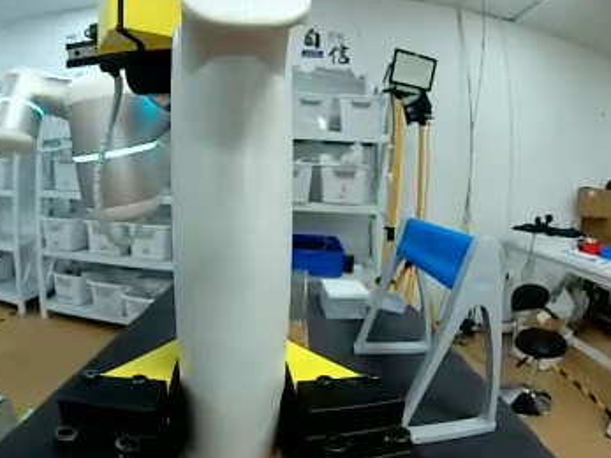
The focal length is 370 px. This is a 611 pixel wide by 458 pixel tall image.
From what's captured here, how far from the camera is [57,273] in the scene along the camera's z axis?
7.323 ft

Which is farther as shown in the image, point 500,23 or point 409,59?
point 500,23

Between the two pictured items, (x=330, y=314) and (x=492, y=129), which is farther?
(x=492, y=129)

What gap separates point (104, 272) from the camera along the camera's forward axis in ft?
8.057

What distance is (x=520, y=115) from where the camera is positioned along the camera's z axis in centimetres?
273.0

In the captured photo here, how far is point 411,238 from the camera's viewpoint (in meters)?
0.623

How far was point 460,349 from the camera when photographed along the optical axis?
8.026 feet

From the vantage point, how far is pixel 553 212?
284.4 cm

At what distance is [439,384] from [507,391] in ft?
5.391

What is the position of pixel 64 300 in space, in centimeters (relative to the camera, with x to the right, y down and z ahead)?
(-173.8, 55.7, 227.7)

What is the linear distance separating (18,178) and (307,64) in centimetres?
231.2

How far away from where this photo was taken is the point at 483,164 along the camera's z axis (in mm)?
2753

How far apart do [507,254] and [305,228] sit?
1.626 meters

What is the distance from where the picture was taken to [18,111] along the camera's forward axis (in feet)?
1.834

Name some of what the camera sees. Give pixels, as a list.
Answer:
- upright pipette [231,240]

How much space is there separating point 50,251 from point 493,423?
2654mm

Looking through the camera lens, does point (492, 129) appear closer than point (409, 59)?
No

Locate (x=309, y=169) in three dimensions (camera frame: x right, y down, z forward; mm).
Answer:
(23, -332, 2087)
